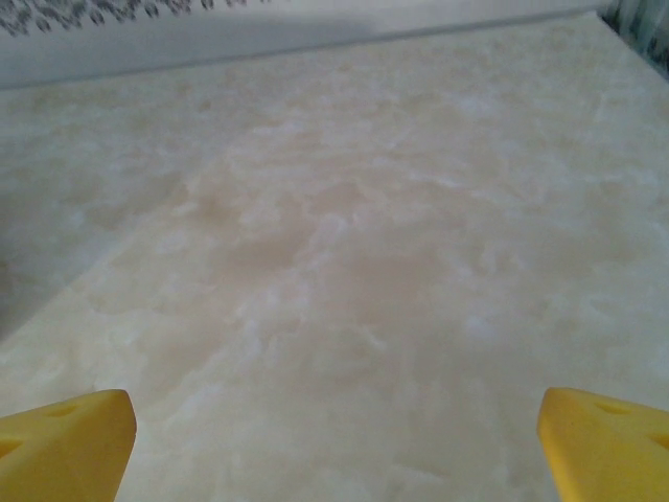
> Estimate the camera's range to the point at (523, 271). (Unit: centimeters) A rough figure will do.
22 centimeters
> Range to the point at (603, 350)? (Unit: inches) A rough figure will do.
7 inches
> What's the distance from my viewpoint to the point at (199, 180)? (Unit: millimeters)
299 millimeters
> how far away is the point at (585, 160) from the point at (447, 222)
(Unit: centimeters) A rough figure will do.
11 centimeters
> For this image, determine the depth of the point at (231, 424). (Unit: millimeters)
184 millimeters
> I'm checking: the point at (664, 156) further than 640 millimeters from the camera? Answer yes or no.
no
